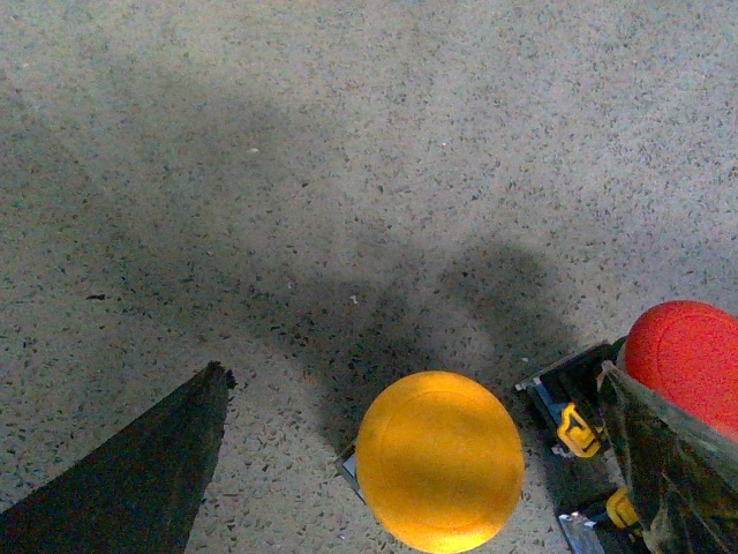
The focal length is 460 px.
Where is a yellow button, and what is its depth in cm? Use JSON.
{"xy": [438, 459], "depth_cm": 9.7}
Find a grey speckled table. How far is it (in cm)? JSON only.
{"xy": [346, 150], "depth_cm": 22.0}
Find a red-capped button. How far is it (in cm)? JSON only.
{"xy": [688, 360], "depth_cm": 11.0}
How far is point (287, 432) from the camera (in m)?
0.17
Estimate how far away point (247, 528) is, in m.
0.16
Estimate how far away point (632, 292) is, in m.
0.20
